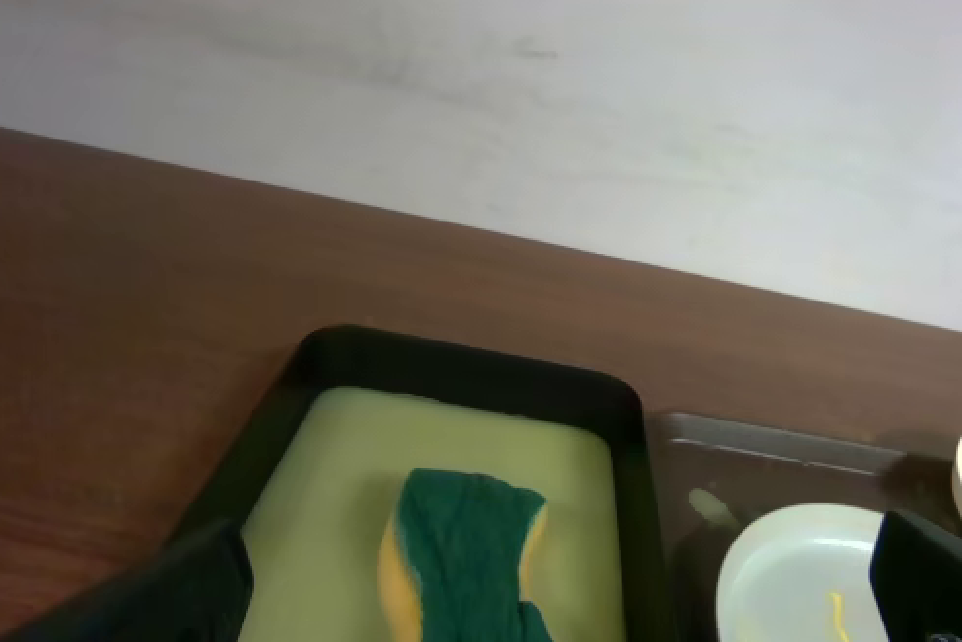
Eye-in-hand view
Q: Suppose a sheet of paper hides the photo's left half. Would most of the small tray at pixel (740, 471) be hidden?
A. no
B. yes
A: A
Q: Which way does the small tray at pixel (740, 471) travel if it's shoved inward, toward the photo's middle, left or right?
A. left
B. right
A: A
